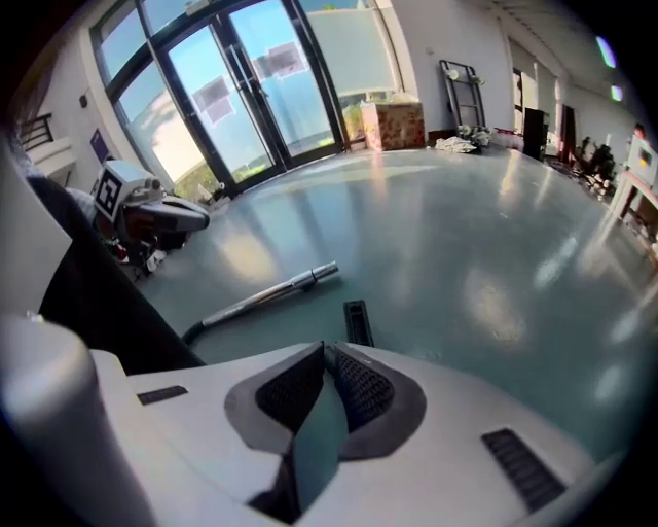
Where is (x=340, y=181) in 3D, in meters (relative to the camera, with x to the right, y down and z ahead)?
(0.092, -0.597, 1.017)

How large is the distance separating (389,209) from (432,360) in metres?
0.57

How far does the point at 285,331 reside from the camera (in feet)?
1.22

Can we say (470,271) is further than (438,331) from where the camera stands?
Yes

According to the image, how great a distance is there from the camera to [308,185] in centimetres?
114.4

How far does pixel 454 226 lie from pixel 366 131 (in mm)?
1816

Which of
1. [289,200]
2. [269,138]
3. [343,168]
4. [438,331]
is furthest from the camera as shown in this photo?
[269,138]

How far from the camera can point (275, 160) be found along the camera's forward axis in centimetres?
170.4

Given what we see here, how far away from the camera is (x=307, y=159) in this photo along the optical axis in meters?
1.78

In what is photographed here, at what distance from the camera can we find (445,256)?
38.3cm

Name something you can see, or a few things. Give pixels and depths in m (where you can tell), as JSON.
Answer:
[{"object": "wand", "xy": [267, 294], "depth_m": 0.433}, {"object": "cardboard box", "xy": [396, 124]}]

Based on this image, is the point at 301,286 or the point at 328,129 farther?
the point at 328,129

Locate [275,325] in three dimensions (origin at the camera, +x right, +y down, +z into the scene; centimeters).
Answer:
(-14.2, 16.1, 39.1)

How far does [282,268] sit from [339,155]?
1.89 m

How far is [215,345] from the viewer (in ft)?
1.28

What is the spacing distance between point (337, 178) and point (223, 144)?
1658 mm

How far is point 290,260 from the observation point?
561 mm

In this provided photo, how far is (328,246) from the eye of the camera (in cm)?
55.4
